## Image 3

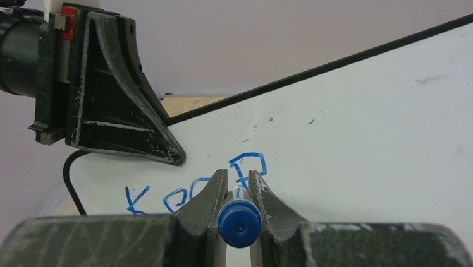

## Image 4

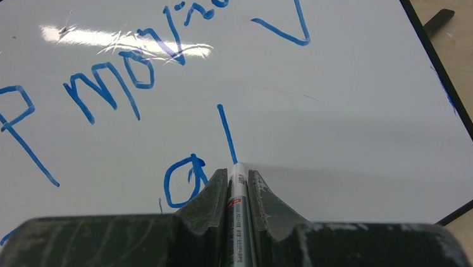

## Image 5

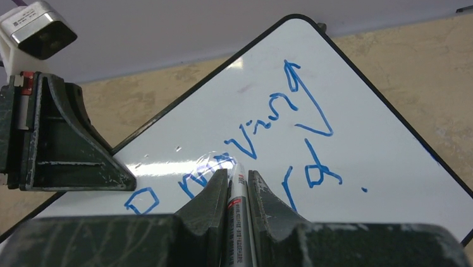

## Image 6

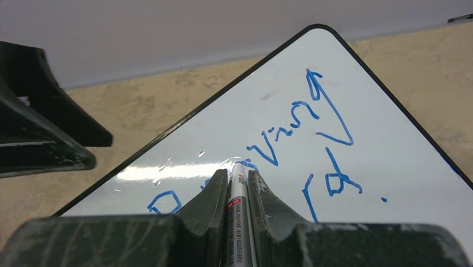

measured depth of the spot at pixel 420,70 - 464 millimeters
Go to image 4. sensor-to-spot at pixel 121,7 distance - 158 millimeters
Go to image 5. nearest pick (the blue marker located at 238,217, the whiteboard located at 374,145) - The blue marker
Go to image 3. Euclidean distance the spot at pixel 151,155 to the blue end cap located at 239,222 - 151 millimeters
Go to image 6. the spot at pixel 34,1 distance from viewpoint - 598 millimeters
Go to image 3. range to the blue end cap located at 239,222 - 84 millimeters
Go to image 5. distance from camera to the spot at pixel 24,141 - 228 millimeters
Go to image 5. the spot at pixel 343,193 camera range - 256 millimeters
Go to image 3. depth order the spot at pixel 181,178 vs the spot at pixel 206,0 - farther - The spot at pixel 206,0
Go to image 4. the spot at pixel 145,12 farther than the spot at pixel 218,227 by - 81 millimeters
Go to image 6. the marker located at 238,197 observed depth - 113 millimeters
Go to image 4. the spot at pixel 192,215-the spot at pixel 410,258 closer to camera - The spot at pixel 410,258
